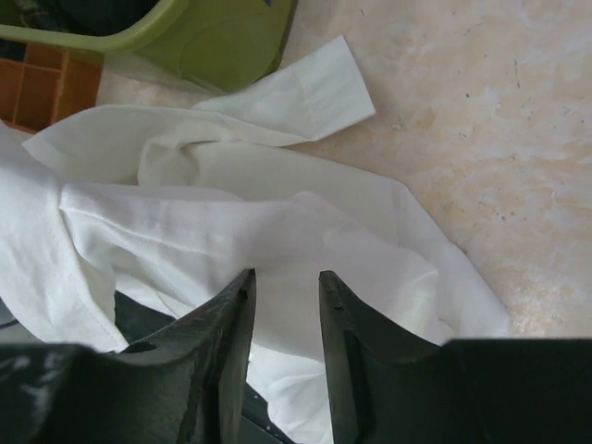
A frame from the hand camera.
For the fingertips to be even with the cloth located at (253, 184), the arm must advance 0.201 metres.
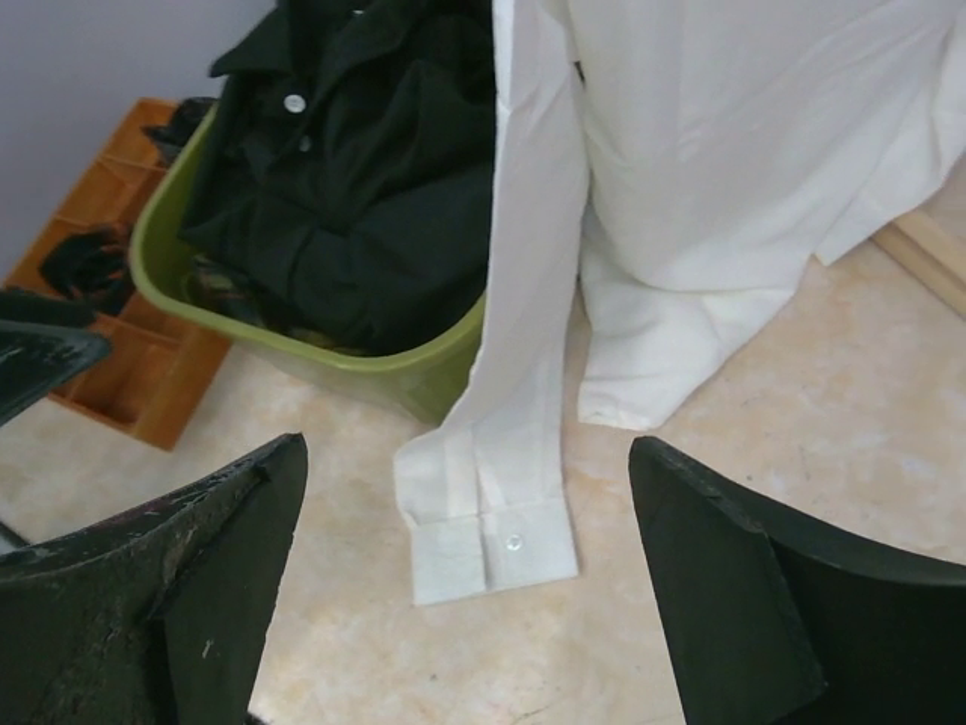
For the fingertips to be even with the cloth located at (749, 135), the arm must advance 0.254 metres.
